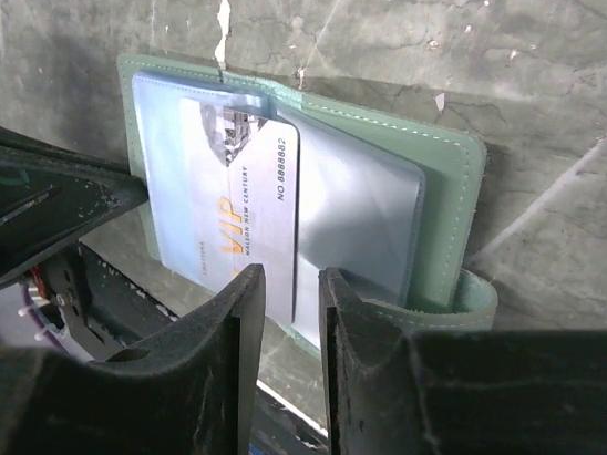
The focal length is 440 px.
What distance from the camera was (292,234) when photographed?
0.503 ft

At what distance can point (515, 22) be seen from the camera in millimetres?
99

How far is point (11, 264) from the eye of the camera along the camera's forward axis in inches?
7.87

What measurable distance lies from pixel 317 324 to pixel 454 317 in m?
0.059

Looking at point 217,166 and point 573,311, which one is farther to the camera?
point 217,166

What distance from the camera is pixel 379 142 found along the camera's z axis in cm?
12.3

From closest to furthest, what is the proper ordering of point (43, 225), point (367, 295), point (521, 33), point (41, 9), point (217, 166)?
1. point (521, 33)
2. point (367, 295)
3. point (217, 166)
4. point (43, 225)
5. point (41, 9)

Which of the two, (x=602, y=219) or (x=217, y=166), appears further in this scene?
(x=217, y=166)

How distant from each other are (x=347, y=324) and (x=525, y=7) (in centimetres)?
8.2

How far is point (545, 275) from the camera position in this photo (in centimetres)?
11.8

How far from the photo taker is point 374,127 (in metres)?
0.123

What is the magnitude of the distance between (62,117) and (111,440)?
0.258 m

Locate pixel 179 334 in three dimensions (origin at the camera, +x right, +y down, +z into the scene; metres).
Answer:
(-0.025, 0.022, 0.089)

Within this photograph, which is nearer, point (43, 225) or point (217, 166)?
point (217, 166)

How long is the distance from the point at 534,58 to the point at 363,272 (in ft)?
0.247

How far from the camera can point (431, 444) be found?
0.033 meters

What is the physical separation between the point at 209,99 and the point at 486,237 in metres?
0.102

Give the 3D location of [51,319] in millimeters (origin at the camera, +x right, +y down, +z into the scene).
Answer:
(-244, 89, 421)

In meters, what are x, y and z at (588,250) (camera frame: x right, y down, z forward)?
(0.072, 0.006, 0.109)

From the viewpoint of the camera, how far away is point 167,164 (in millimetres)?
183

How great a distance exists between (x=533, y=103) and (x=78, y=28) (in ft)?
0.679

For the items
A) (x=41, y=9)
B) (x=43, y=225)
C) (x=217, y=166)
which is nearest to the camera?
(x=217, y=166)

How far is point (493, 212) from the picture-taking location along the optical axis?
12.0 cm
